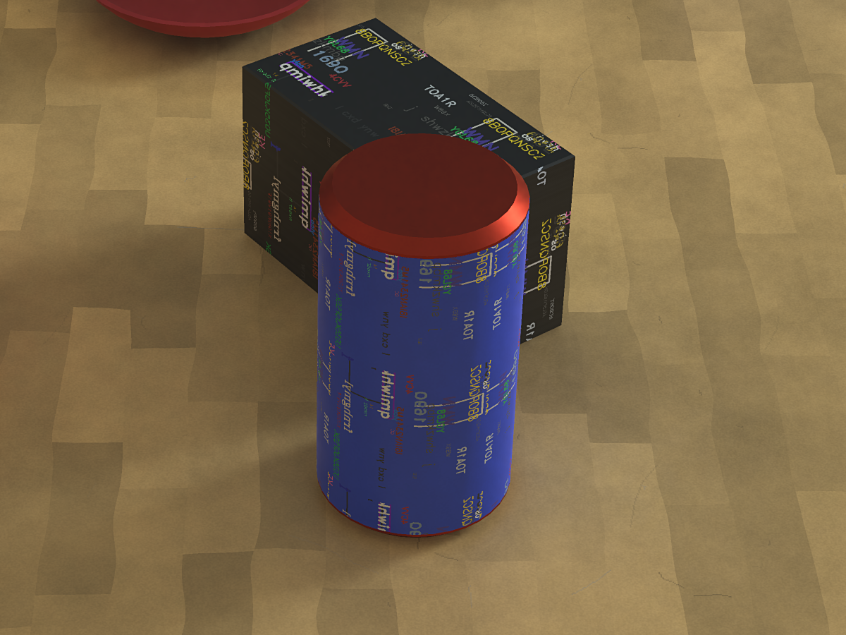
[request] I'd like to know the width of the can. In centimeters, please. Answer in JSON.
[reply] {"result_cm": 6.5}
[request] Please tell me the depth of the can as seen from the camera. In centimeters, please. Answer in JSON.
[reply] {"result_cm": 77.0}
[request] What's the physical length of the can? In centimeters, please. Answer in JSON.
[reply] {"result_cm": 13.3}
